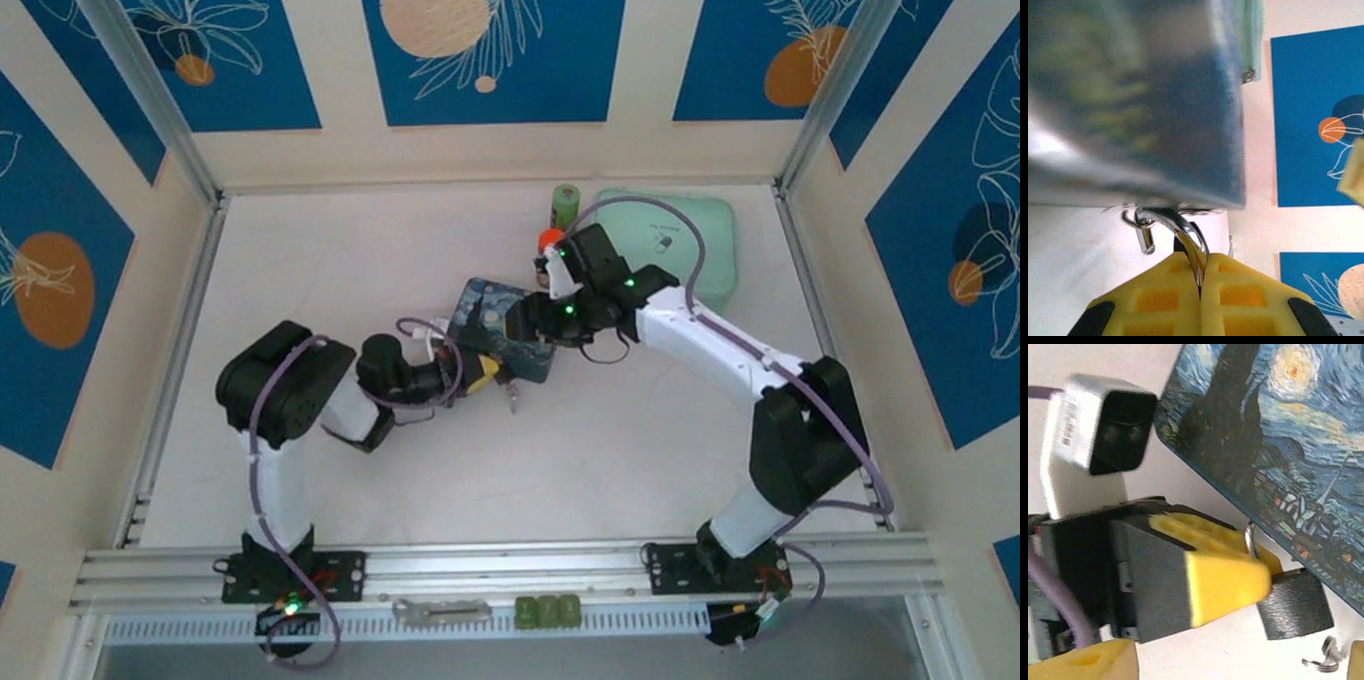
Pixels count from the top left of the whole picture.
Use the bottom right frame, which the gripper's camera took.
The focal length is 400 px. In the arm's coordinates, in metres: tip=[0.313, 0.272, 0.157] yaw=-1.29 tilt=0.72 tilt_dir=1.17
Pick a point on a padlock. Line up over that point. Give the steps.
Padlock: pixel (1292, 605)
Spot straight below the gripper: (1346, 600)
Offset right in the picture ≈ -0.028 m
Offset up in the picture ≈ -0.008 m
Picture right, in the arm's axes = (cos(yaw), sin(yaw)) = (cos(-1.29), sin(-1.29)) = (0.277, -0.961)
Picture up, in the arm's axes = (-sin(yaw), cos(yaw)) = (0.961, 0.277)
Move = offset right × picture right + offset up × picture up = -0.028 × (0.277, -0.961) + (-0.008) × (0.961, 0.277) = (-0.015, 0.025) m
New position = tip + move = (0.313, 0.272) + (-0.015, 0.025) = (0.298, 0.297) m
Length of the move = √((-0.015)² + 0.025²) = 0.029 m
Lined up before moving (within 0.02 m)? 0.029 ≥ 0.02, so no
